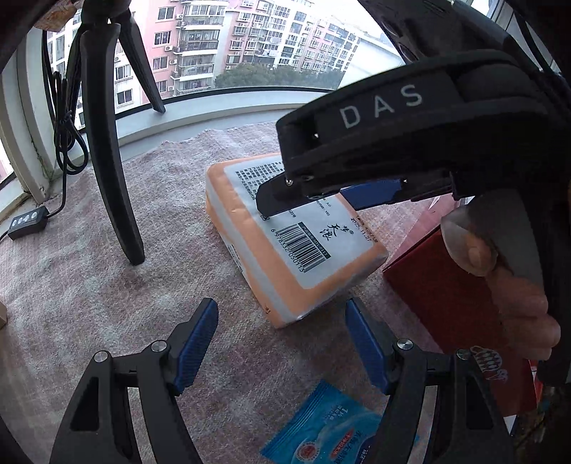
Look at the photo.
**Question:** Depth comparison between the point at (171, 91) and the point at (269, 391): which is farther? Answer in a sentence.
**Answer:** It would be the point at (171, 91).

**Question:** Find the distance between the point at (222, 268) and the camera. Report lengths in millimetres. Tell me briefly.
**Answer:** Close to 161 millimetres.

**Question:** Need depth of the point at (326, 252) from the camera. Report lengths in millimetres. Answer in a sentence.
**Answer:** I'd say 131 millimetres.

**Question:** The point at (207, 83) or the point at (204, 208), which one's closer? Answer in a sentence.
**Answer:** That would be the point at (204, 208).

**Question:** Tell me if the point at (321, 366) is nearer to the camera than 90 millimetres.
**Answer:** No.

